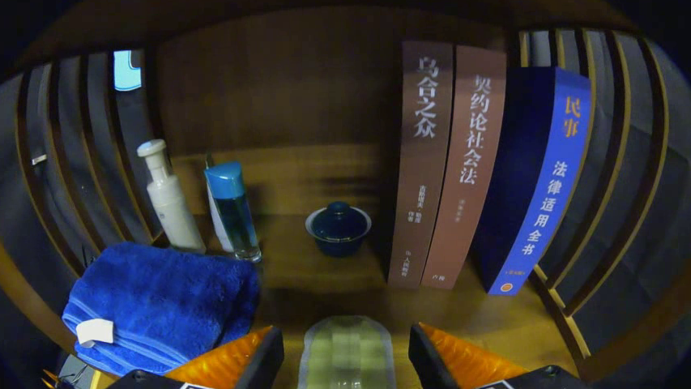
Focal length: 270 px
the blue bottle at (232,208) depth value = 26 cm
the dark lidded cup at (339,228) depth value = 29 cm
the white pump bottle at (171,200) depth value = 26 cm
